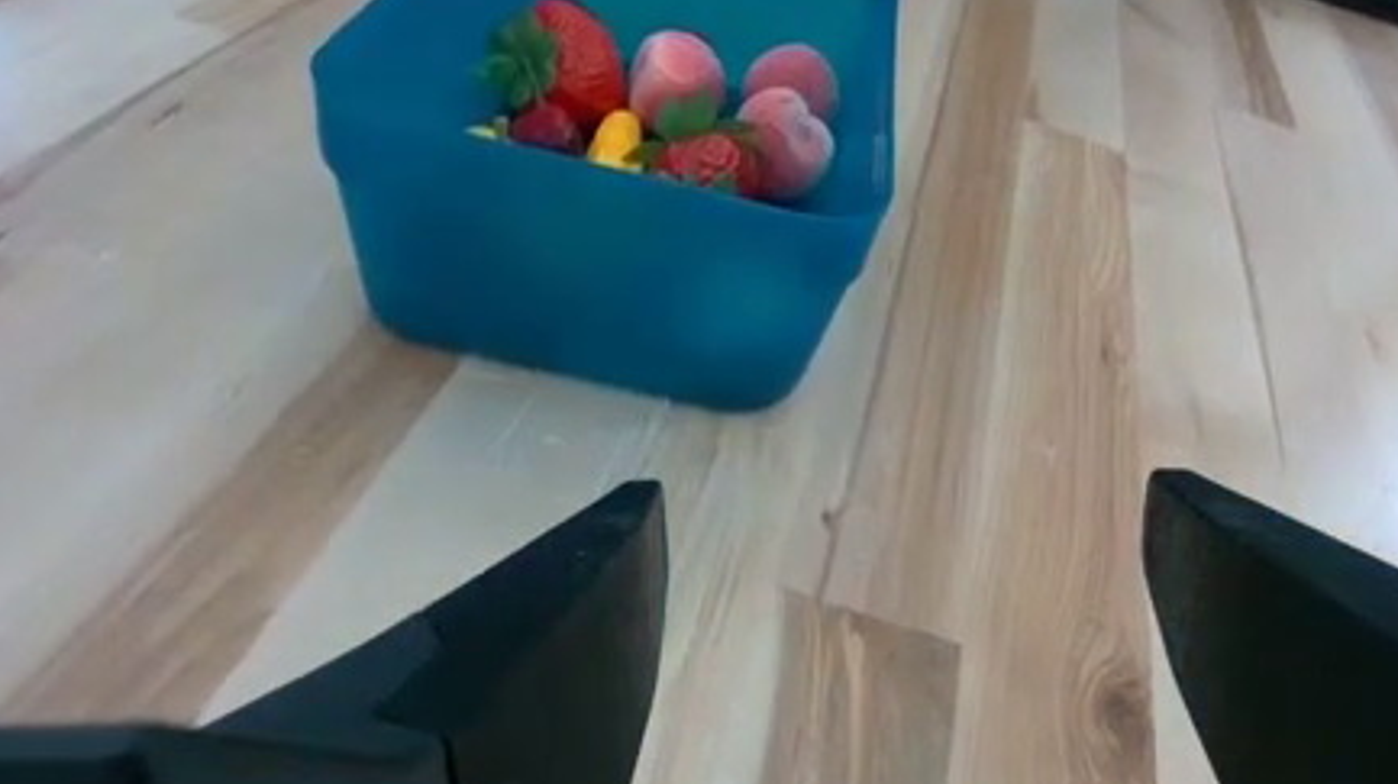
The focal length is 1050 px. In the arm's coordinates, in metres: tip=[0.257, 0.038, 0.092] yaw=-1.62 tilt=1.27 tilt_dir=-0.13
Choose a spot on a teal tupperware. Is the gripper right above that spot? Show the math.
Teal tupperware: pixel (618, 291)
Spot straight below the gripper: below the image
Error right in the image ~ -0.038 m
Error up in the image ~ 0.116 m
Image right, in the arm's axes = (cos(yaw), sin(yaw)) = (cos(-1.62), sin(-1.62)) = (-0.049, -0.999)
Image up, in the arm's axes = (-sin(yaw), cos(yaw)) = (0.999, -0.049)
Move = error right * image right + error up * image up = -0.038 * (-0.049, -0.999) + 0.116 * (0.999, -0.049) = (0.118, 0.032) m
Target = tip + move = (0.257, 0.038) + (0.118, 0.032) = (0.375, 0.070) m
Distance to move = sqrt(0.118**2 + 0.032**2) = 0.122 m
Lined up (within 0.02 m)? 0.122 >= 0.02, so no
